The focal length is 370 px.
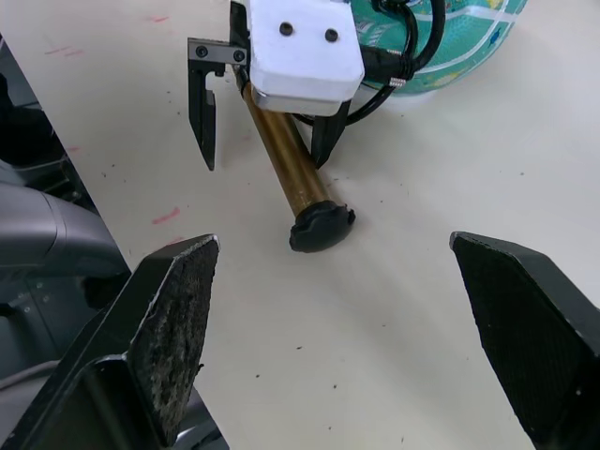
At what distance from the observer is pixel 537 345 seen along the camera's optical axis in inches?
2.63

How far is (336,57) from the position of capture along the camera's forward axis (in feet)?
0.519

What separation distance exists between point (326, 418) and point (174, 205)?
0.574 feet

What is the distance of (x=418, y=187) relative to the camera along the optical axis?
0.290 metres

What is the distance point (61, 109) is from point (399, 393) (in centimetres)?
33.5

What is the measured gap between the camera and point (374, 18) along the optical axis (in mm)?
257

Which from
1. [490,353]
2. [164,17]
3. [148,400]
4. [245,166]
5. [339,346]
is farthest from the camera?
[164,17]

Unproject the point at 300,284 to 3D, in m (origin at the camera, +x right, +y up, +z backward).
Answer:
(0.001, -0.043, -0.248)

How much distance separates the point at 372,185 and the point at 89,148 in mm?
225

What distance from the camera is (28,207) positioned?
16.26 inches

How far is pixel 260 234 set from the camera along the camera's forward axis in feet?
0.861

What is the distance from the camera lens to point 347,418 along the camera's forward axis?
0.696 feet

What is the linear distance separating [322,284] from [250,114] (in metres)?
0.147

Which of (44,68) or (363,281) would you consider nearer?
(363,281)

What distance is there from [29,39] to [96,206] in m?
0.203

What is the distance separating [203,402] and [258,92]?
0.174 meters

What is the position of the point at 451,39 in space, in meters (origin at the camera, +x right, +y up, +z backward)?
(0.103, 0.123, -0.243)

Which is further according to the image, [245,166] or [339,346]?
[245,166]

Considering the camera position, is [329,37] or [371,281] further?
[371,281]

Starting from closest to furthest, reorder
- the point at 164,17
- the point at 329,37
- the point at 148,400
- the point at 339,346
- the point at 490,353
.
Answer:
1. the point at 148,400
2. the point at 490,353
3. the point at 329,37
4. the point at 339,346
5. the point at 164,17

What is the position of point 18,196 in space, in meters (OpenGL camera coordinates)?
(-0.319, 0.028, -0.409)

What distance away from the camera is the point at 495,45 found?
26.9 cm

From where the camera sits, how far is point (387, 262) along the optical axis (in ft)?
0.850
